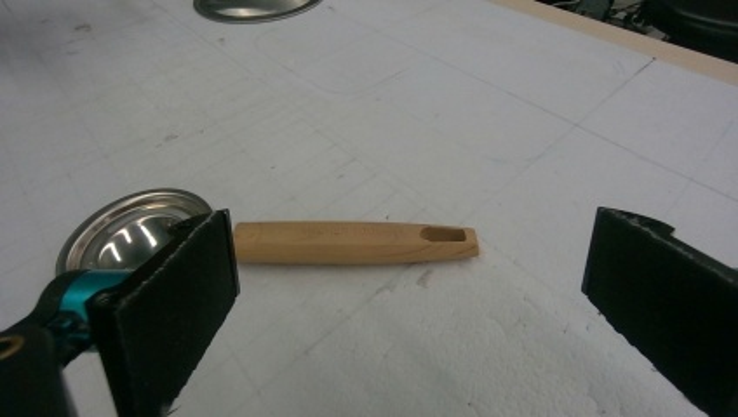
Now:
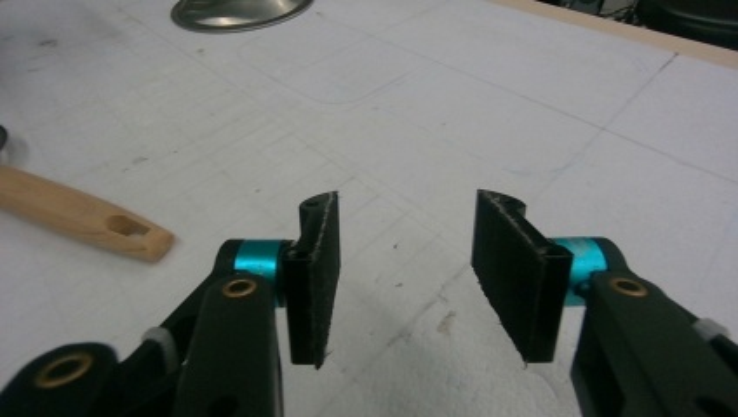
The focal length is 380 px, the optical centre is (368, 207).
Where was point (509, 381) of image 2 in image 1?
[469, 323]
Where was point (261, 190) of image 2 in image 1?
[276, 167]
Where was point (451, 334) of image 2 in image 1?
[427, 287]
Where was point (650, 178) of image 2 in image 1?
[609, 169]
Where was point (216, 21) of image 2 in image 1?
[236, 12]
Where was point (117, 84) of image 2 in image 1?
[147, 68]
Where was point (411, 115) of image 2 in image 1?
[409, 106]
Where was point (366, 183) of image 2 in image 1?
[365, 164]
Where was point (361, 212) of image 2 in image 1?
[360, 189]
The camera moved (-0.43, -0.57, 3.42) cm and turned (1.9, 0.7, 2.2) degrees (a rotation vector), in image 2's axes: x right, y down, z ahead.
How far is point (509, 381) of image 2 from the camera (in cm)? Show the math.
Match in image 1: (469, 323)
Lens distortion: small
Corrected for the turn = (469, 323) rotated by (-1.9, -0.7, -2.2) degrees = (470, 333)
Parallax in y = 333 - 381 = -48 px
Pixels from centre = 333 - 207 = 126 px
Depth = (focal length · move down - pixels from centre · move ahead) / parallax = (380 · (-0.57) - 126 · 3.42) / (-48) = (-216.6 - 430.92) / (-48) = -647.52 / (-48) = 13.5 cm
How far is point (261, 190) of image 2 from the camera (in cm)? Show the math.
Match in image 1: (276, 167)
Lens distortion: small
Corrected for the turn = (276, 167) rotated by (-1.9, -0.7, -2.2) degrees = (270, 183)
Parallax in x = 270 - 261 = 9 px, too small to triangulate
Estimated depth ≈ 20.3 cm
